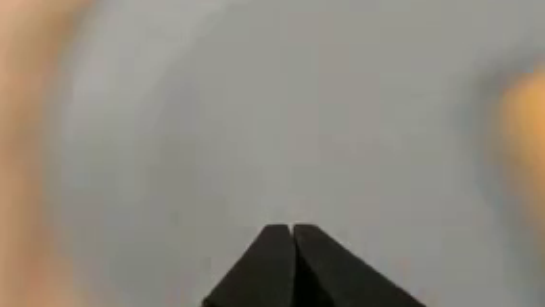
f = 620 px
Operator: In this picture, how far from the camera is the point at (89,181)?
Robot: 17.3 centimeters
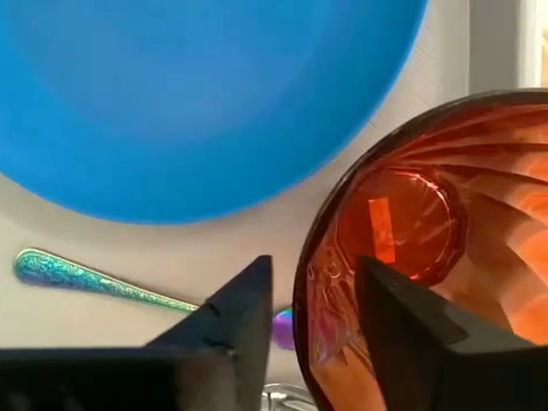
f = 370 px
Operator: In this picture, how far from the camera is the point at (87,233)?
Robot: 19.7 centimeters
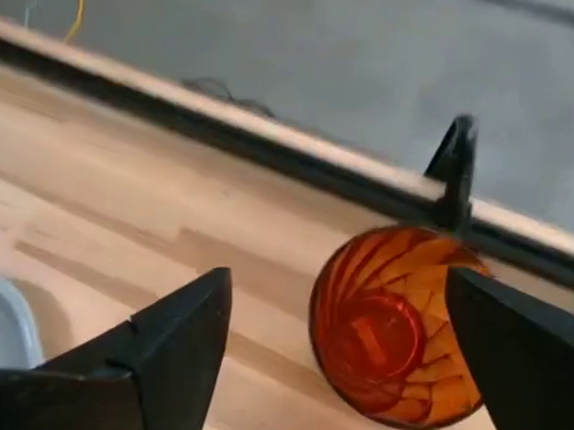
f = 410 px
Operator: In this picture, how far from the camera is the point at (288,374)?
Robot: 27.4 centimeters
